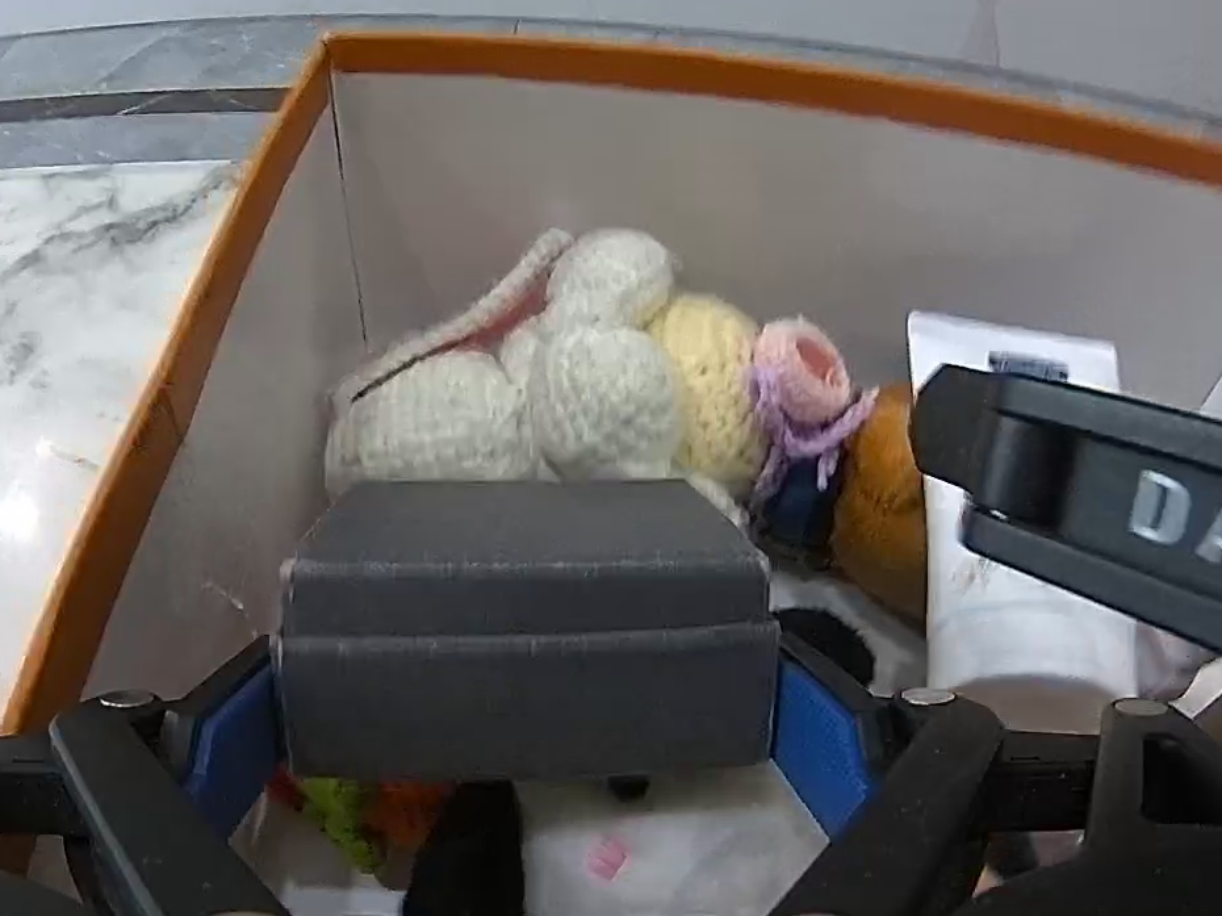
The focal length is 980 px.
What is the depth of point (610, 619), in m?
0.12
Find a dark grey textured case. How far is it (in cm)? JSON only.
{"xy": [457, 630], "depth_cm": 12.0}
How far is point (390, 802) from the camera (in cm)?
18.5
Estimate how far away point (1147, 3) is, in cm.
113.7
